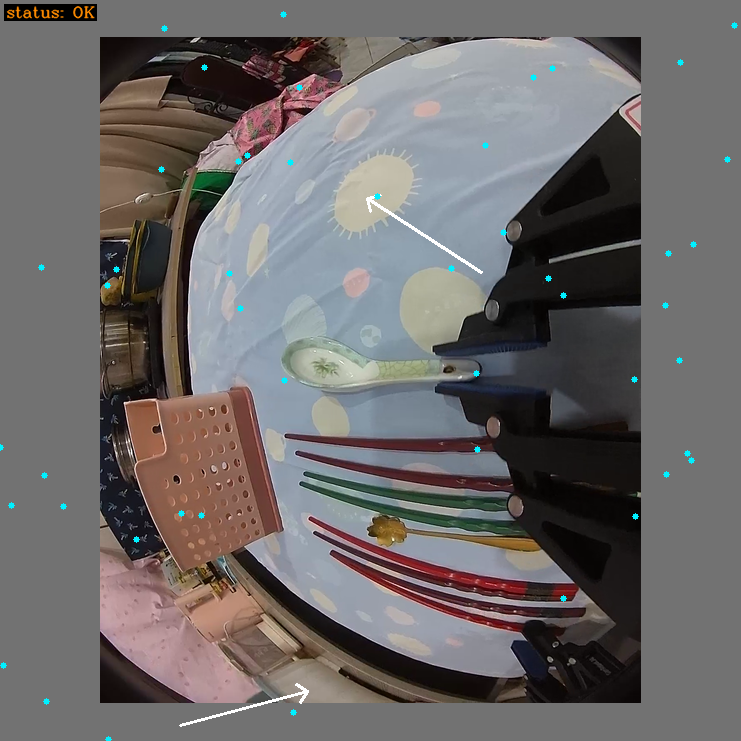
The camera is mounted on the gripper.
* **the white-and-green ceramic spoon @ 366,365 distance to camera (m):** 0.150
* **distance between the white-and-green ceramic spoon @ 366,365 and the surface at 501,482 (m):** 0.099
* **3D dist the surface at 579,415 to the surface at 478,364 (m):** 0.056
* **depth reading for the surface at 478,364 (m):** 0.116
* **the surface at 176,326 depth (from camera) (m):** 0.462
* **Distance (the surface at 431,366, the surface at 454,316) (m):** 0.028
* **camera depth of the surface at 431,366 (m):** 0.128
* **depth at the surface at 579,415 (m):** 0.090
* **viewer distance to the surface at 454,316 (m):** 0.121
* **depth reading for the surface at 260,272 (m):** 0.212
